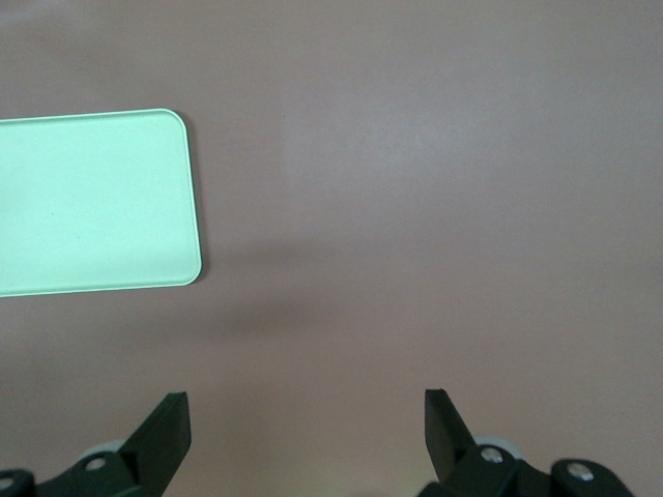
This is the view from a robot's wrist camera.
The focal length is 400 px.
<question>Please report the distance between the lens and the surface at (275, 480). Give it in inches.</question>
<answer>26.9 inches</answer>
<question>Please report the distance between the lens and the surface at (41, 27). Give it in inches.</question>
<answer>22.7 inches</answer>
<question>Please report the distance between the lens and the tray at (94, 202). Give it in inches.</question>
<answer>23.9 inches</answer>
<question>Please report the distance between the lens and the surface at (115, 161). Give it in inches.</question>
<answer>23.6 inches</answer>
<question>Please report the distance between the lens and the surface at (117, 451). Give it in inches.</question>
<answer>4.5 inches</answer>
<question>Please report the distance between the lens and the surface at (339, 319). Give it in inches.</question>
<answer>25.1 inches</answer>
